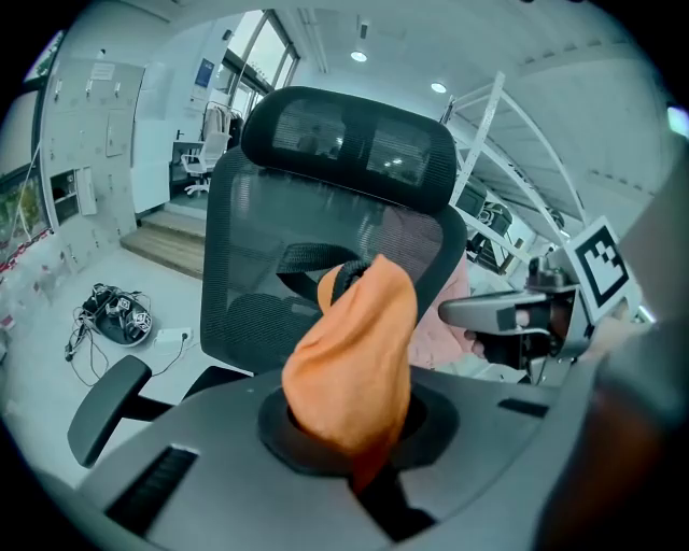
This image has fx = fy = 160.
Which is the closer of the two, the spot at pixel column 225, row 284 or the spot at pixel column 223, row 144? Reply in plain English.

Comparing the spot at pixel column 225, row 284 with the spot at pixel column 223, row 144, the nearer to the camera is the spot at pixel column 225, row 284.

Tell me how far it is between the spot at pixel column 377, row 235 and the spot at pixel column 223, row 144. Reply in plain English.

The spot at pixel column 377, row 235 and the spot at pixel column 223, row 144 are 288.3 cm apart.

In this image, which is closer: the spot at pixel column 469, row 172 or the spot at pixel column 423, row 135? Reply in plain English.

Comparing the spot at pixel column 469, row 172 and the spot at pixel column 423, row 135, the smaller distance from the camera belongs to the spot at pixel column 423, row 135.

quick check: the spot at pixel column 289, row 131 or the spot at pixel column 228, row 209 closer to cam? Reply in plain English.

Checking the spot at pixel column 289, row 131 against the spot at pixel column 228, row 209, the one with less depth is the spot at pixel column 289, row 131.

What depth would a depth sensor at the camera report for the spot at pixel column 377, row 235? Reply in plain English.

The z-distance from the camera to the spot at pixel column 377, row 235 is 30.9 cm.

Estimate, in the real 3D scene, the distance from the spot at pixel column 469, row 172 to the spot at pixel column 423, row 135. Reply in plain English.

Going straight from the spot at pixel column 469, row 172 to the spot at pixel column 423, row 135 covers 86.4 cm.

